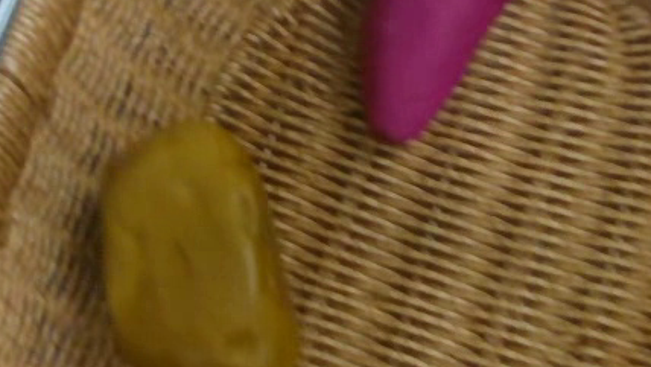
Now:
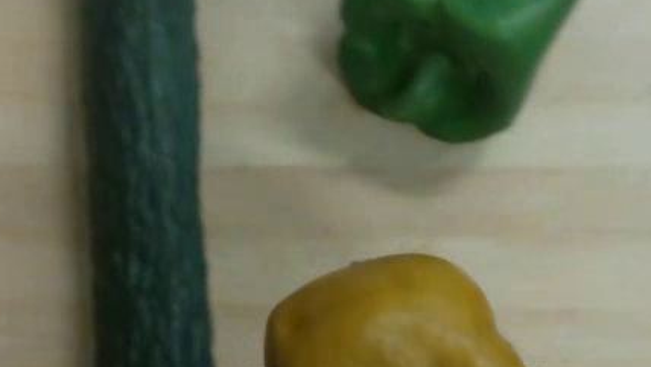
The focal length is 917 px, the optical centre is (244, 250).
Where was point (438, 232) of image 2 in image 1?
out of view
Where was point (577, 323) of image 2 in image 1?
out of view
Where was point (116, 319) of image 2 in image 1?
out of view
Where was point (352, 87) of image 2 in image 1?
out of view
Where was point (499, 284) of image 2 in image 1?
out of view
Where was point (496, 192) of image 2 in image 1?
out of view
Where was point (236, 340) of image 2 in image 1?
out of view
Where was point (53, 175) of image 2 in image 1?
out of view
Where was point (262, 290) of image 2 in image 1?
out of view
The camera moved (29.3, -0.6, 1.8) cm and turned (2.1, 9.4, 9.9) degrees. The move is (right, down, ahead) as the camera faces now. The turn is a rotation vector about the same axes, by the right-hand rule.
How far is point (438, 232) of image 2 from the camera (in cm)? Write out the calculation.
Same point in image 1: out of view, so can't triangulate
Depth ≈ 29.8 cm
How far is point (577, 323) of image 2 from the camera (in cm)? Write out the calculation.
Same point in image 1: out of view, so can't triangulate
Depth ≈ 28.9 cm
